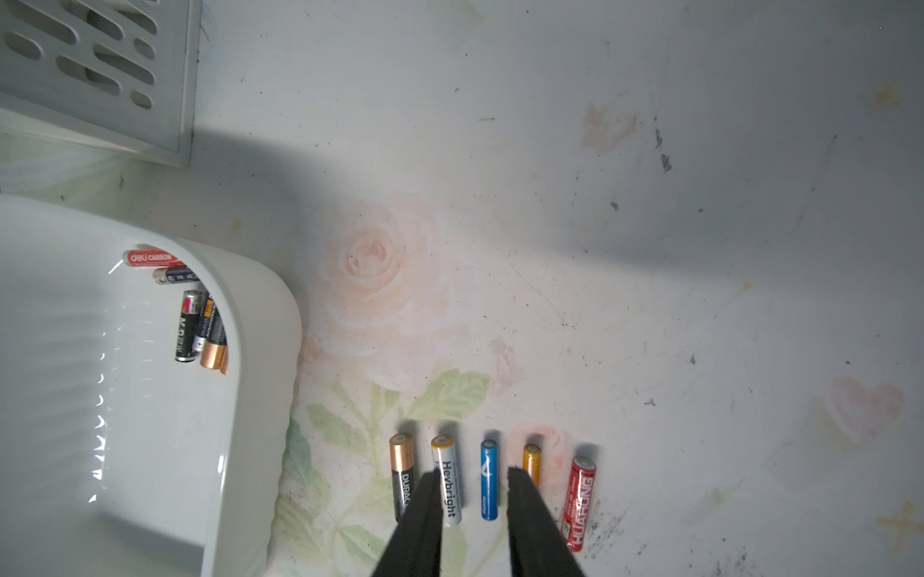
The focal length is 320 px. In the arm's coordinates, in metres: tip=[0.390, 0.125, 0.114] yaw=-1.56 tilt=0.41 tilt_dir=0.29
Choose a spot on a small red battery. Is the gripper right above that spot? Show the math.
Small red battery: pixel (582, 465)
Going straight down, the gripper lands at: (486, 374)
Gap right in the picture: about 0.057 m
Gap up in the picture: about -0.045 m
Picture right, in the arm's axes = (cos(yaw), sin(yaw)) = (cos(-1.56), sin(-1.56)) = (0.011, -1.000)
Picture up, in the arm's axes = (-sin(yaw), cos(yaw)) = (1.000, 0.011)
Move = gap right * picture right + gap up * picture up = 0.057 * (0.011, -1.000) + (-0.045) * (1.000, 0.011) = (-0.044, -0.057) m
Goal = tip + move = (0.390, 0.125) + (-0.044, -0.057) = (0.346, 0.068) m
Length of the move = sqrt((-0.044)^2 + (-0.057)^2) = 0.072 m
Lined up (within 0.02 m)? 0.072 >= 0.02, so no
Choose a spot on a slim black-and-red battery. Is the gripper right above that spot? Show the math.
Slim black-and-red battery: pixel (190, 305)
Going straight down, the gripper lands at: (486, 374)
Gap right in the picture: about -0.185 m
Gap up in the picture: about 0.037 m
Picture right, in the arm's axes = (cos(yaw), sin(yaw)) = (cos(-1.56), sin(-1.56)) = (0.011, -1.000)
Picture up, in the arm's axes = (-sin(yaw), cos(yaw)) = (1.000, 0.011)
Move = gap right * picture right + gap up * picture up = -0.185 * (0.011, -1.000) + 0.037 * (1.000, 0.011) = (0.035, 0.185) m
Goal = tip + move = (0.390, 0.125) + (0.035, 0.185) = (0.425, 0.310) m
Length of the move = sqrt(0.035^2 + 0.185^2) = 0.188 m
Lined up (within 0.02 m)? 0.188 >= 0.02, so no
